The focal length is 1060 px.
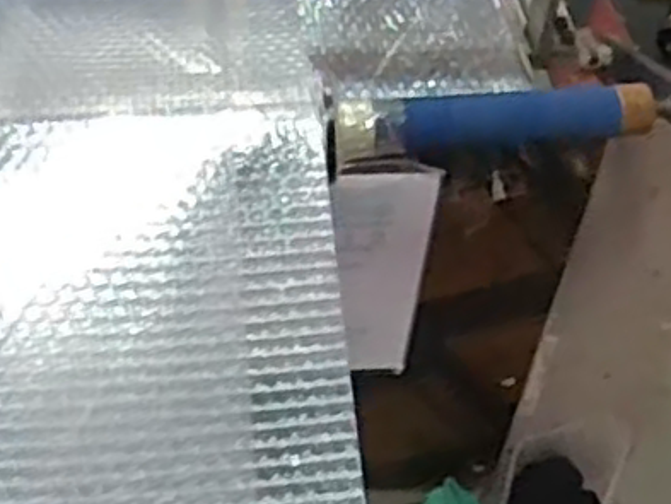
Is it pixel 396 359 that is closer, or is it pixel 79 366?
pixel 79 366

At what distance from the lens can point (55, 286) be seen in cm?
61.4

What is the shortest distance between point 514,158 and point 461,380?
32.0 cm

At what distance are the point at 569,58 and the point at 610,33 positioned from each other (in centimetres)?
4.3

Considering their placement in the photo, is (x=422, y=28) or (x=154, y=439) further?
(x=422, y=28)

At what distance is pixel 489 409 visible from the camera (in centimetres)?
119.8

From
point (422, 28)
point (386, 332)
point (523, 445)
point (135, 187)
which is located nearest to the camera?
point (135, 187)

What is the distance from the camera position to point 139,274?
629mm

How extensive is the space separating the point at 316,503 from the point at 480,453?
2.324 ft

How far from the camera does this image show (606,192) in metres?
0.94

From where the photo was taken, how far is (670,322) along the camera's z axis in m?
1.10

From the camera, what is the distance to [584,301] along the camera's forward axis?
1060 mm

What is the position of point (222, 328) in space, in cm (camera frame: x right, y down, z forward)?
(-6.6, 4.5, 62.4)

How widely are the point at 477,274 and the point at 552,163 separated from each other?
0.15 meters

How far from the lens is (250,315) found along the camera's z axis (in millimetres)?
629

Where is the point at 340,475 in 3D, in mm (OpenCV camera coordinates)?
(3, 122, 583)

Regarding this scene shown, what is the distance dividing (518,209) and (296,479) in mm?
439

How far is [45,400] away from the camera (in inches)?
22.89

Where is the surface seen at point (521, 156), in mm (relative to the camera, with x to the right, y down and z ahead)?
(158, -81, 904)

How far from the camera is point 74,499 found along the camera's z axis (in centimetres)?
55.9

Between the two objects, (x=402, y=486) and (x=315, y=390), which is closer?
(x=315, y=390)

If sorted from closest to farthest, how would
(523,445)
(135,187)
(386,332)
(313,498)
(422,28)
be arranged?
1. (313,498)
2. (135,187)
3. (422,28)
4. (386,332)
5. (523,445)

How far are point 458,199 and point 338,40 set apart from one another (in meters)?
0.17
